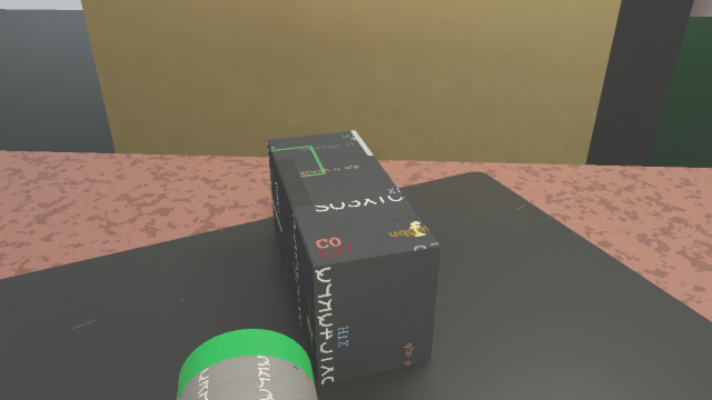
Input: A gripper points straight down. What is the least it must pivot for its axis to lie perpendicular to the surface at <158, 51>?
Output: About 90°
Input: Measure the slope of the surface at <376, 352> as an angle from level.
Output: About 90°
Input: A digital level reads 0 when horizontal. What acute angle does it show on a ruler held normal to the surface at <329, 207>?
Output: About 90°
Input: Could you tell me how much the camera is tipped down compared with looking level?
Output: About 29°
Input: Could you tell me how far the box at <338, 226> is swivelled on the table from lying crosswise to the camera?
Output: About 74°
